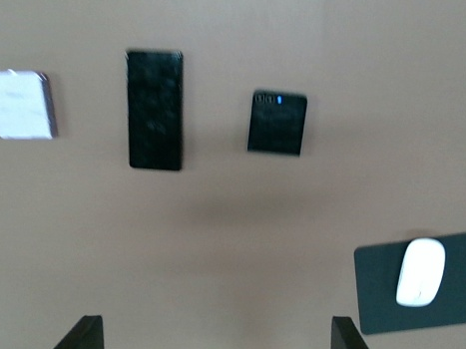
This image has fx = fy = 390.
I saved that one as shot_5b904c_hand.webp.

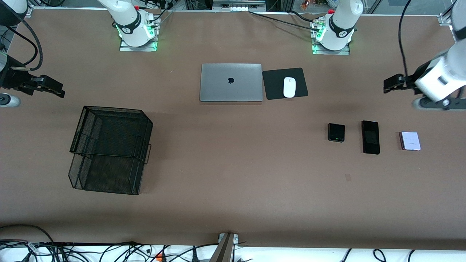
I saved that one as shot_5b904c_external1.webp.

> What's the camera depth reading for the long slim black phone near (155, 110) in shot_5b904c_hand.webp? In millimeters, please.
501
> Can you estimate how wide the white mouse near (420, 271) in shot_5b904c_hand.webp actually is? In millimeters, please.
61
